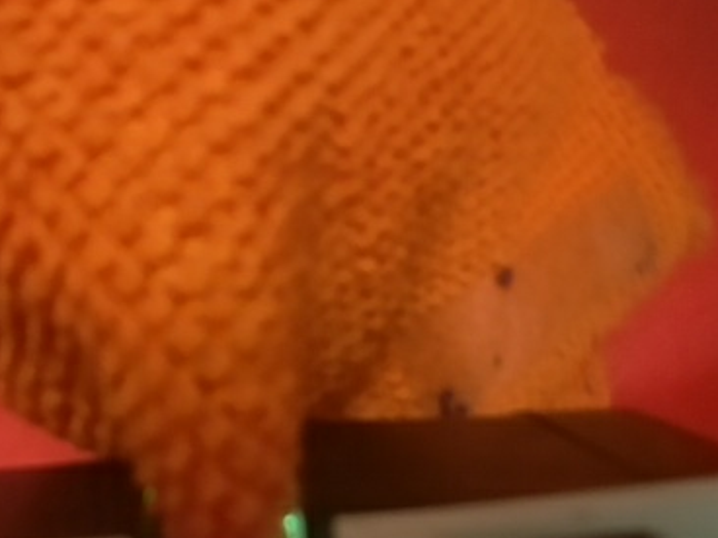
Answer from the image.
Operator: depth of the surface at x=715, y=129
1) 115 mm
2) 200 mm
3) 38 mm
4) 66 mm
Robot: 1) 115 mm
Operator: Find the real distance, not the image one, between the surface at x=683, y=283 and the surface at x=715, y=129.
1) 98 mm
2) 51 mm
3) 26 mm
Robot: 3) 26 mm
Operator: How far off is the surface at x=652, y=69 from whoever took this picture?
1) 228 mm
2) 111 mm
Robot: 2) 111 mm
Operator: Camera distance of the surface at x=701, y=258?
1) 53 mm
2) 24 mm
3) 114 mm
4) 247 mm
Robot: 3) 114 mm
